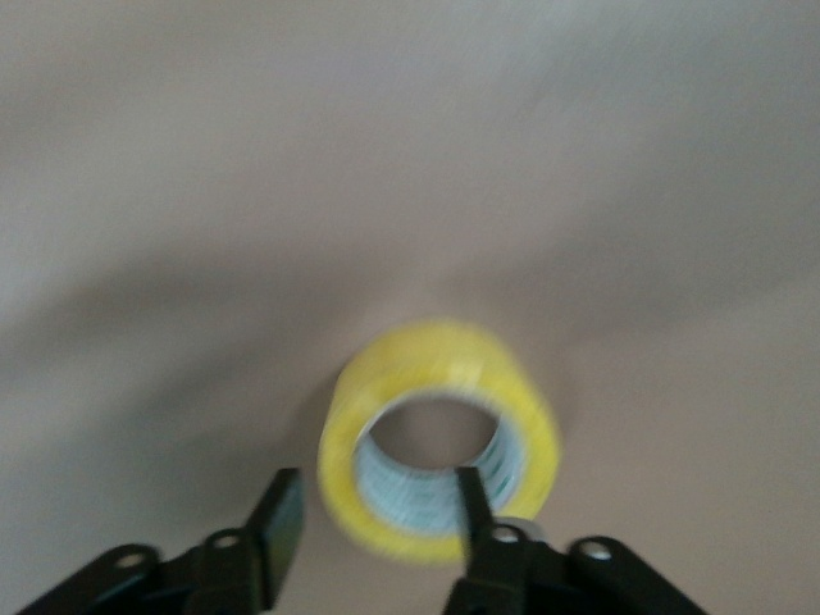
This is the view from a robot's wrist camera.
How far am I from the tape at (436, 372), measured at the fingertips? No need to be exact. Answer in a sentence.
Measured at the fingertips, my distance to the tape at (436, 372) is 6 cm.

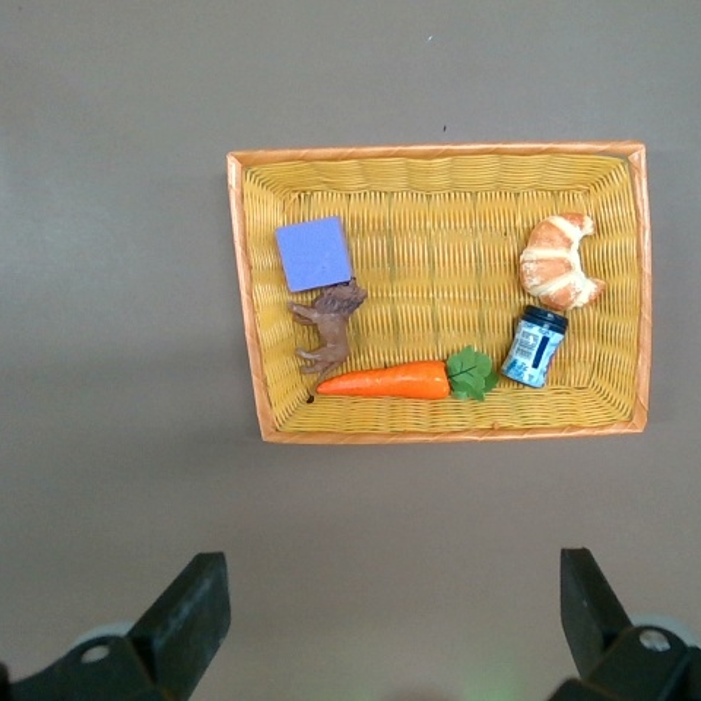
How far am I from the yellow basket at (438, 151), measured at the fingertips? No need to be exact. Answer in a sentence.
Measured at the fingertips, my distance to the yellow basket at (438, 151) is 43 cm.

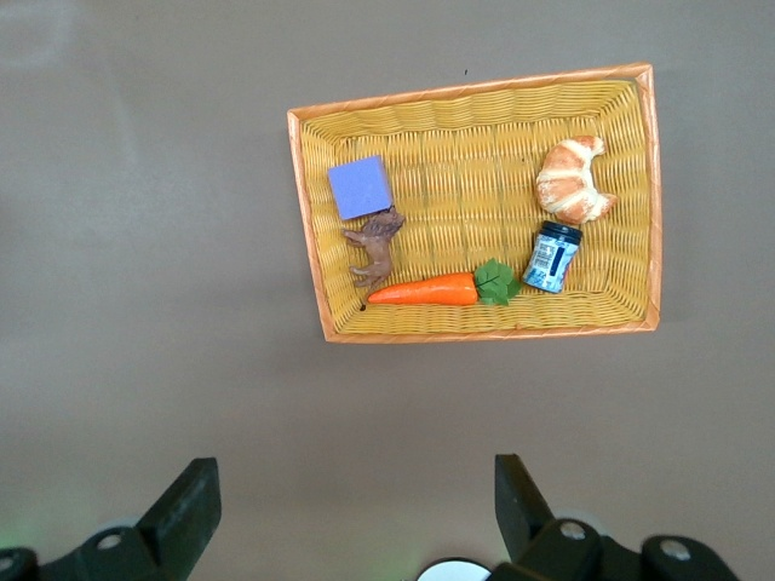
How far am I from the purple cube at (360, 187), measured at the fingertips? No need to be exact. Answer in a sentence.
Measured at the fingertips, my distance to the purple cube at (360, 187) is 41 cm.

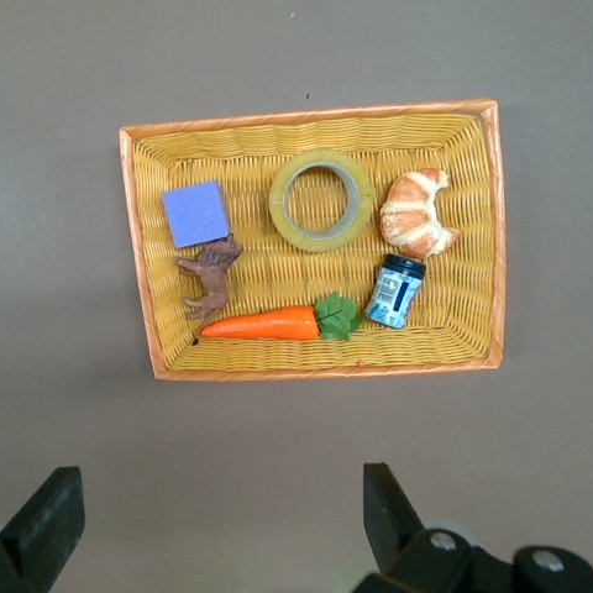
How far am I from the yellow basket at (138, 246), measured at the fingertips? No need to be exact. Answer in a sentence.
Measured at the fingertips, my distance to the yellow basket at (138, 246) is 39 cm.

